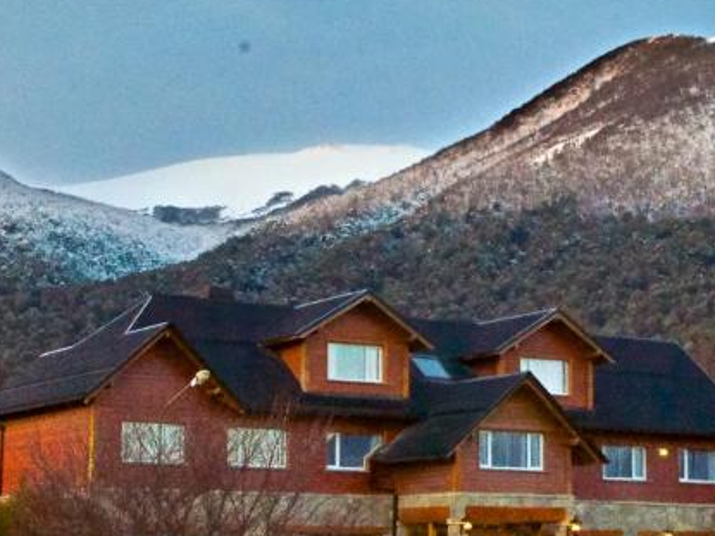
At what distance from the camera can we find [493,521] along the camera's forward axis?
4084cm

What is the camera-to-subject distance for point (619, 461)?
45.4 metres

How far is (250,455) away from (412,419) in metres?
11.6

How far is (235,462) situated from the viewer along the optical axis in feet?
127

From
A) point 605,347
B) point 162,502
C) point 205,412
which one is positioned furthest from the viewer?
point 605,347

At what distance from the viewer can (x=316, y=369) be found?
41.9m

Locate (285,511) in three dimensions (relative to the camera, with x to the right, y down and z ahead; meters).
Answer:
(-1.01, 3.43, 27.53)

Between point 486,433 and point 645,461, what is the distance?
21.7ft

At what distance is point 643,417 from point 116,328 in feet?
41.4

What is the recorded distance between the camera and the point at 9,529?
112ft

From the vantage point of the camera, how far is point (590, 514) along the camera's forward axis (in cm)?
4439

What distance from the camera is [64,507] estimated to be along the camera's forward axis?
86.5 ft

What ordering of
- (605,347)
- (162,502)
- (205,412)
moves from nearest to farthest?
1. (162,502)
2. (205,412)
3. (605,347)

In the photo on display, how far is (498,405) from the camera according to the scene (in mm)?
40576

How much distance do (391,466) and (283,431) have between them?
3.81 m

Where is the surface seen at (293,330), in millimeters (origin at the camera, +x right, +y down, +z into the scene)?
(-1376, 1345, 42213)

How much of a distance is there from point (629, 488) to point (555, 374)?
322 cm

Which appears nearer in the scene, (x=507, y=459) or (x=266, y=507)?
(x=266, y=507)

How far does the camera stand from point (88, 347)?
4224 centimetres

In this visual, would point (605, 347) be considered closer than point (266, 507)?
No

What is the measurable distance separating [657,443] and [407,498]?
7.63 m

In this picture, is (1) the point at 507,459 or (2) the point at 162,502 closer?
(2) the point at 162,502

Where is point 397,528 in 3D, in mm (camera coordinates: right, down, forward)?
(864, 5597, 41831)
